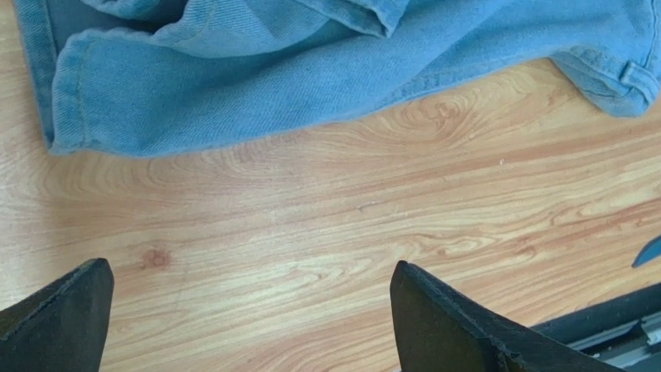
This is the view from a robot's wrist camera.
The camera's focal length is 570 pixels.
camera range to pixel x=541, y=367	83 millimeters
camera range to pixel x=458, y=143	380 millimeters
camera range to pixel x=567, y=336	454 millimeters
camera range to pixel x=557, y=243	429 millimeters
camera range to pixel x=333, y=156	342 millimeters
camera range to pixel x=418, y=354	125 millimeters
